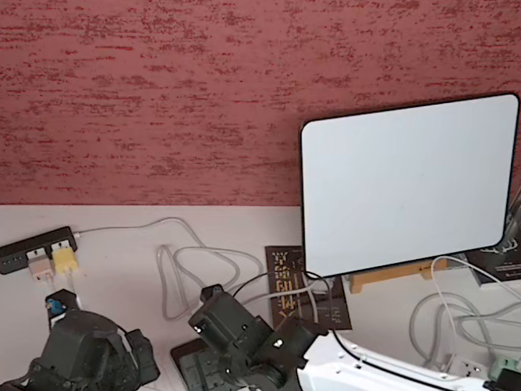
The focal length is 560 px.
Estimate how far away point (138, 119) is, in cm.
108.3
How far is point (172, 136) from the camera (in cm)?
111.5
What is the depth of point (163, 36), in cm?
95.0
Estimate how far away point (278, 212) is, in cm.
125.5
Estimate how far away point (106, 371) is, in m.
0.60
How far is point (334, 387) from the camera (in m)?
0.58
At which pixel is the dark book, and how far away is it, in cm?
(289, 286), 109.8 cm
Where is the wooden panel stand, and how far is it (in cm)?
(357, 283), 108.2 cm
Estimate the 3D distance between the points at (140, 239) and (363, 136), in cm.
50.7
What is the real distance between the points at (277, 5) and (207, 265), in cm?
50.1
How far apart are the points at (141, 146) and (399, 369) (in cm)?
75.9
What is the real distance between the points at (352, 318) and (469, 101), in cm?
43.1
